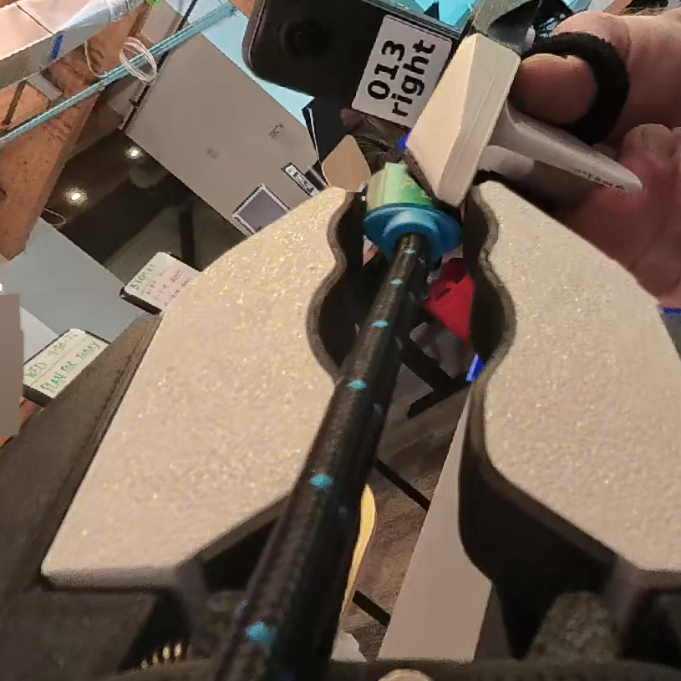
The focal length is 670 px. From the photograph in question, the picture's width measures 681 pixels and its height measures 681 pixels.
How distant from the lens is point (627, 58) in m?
0.201

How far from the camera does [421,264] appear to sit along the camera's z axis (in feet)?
0.369

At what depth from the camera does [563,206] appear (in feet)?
0.674

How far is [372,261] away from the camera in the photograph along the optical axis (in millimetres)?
176

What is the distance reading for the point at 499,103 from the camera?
14.3 cm

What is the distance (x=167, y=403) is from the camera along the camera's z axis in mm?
84

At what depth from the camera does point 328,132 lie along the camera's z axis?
279.4 cm

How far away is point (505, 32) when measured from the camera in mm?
170
